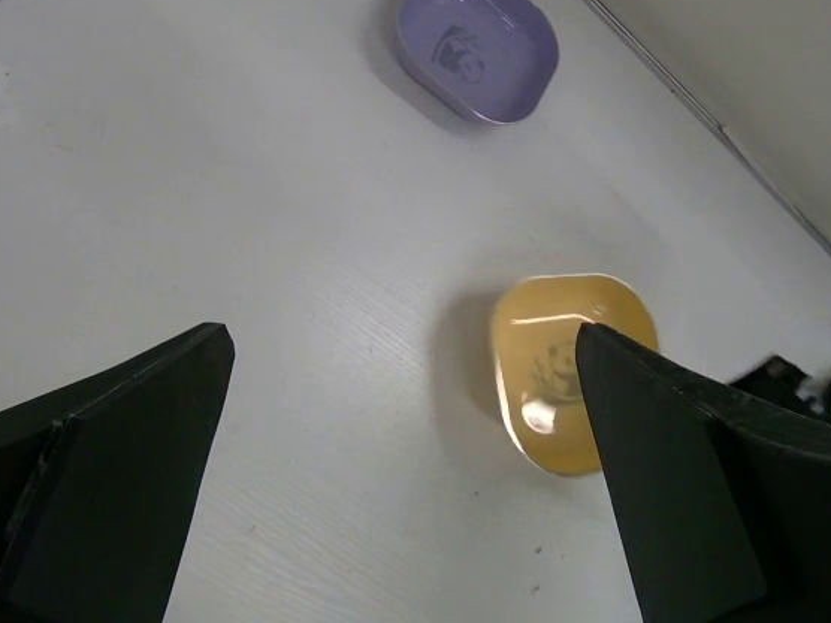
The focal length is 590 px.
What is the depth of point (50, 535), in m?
0.079
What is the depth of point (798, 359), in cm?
63.2
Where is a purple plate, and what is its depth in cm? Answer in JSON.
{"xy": [477, 44], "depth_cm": 52.4}
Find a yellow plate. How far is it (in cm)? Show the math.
Position in the image: (537, 317)
Edges: (568, 276), (587, 470)
Apparent size = √((587 − 568)² + (470 − 276)²) = 195 px
Real size ≈ 14.6 cm
Distance from the camera = focal length × real size / apparent size = 590 × 14.6 / 195 = 44.2 cm
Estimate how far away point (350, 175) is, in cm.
44.4
